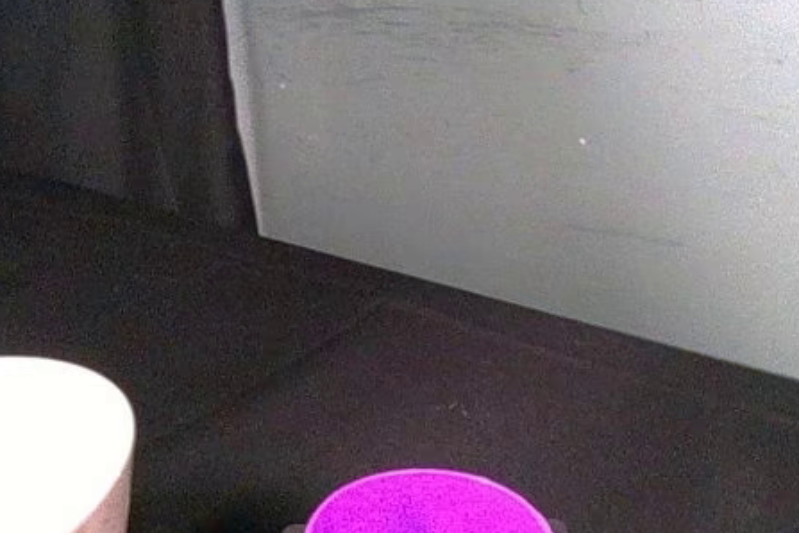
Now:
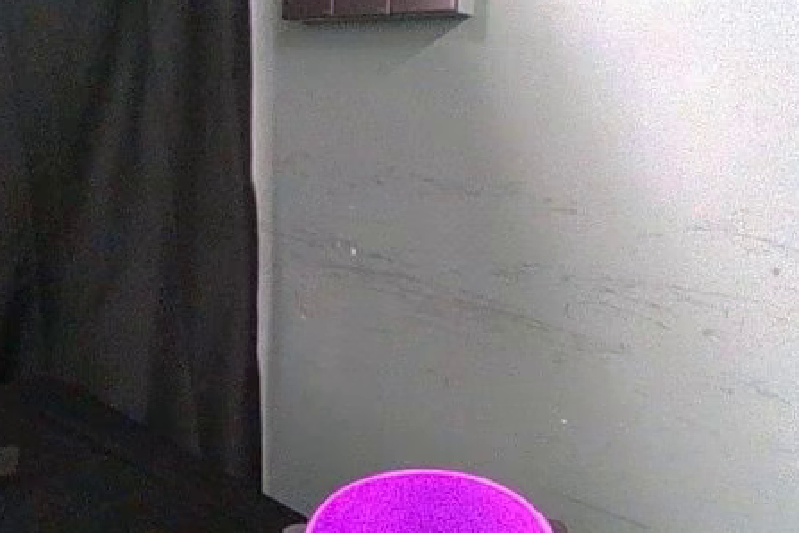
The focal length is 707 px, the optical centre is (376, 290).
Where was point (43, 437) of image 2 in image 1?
[1, 209]
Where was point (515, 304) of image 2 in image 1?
[518, 11]
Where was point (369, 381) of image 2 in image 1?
[361, 143]
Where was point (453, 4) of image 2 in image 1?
out of view
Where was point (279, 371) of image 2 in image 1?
[264, 153]
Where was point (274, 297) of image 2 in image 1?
[248, 69]
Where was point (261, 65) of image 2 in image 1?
out of view
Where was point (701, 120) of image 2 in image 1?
out of view
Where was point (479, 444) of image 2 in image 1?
[489, 188]
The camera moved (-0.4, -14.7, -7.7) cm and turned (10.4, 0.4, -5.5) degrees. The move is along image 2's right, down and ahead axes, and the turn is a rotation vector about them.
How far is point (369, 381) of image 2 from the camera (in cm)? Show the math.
Match in image 1: (361, 143)
Lens distortion: small
With the camera's turn undone = (361, 143) rotated by (-10.4, -0.4, 5.5) degrees = (364, 272)
Shift in y = 272 - 381 = -109 px
Pixels from centre = 272 - 290 = -18 px
Depth = (focal length * move down - pixels from centre * move ahead) / shift = (707 * (-14.7) - (-18) * (-7.7)) / (-109) = (-10392.9 - 138.6) / (-109) = -10531.5 / (-109) = 96.6 cm
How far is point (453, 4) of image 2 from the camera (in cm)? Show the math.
Match in image 1: out of view, so can't triangulate
Depth ≈ 76.0 cm
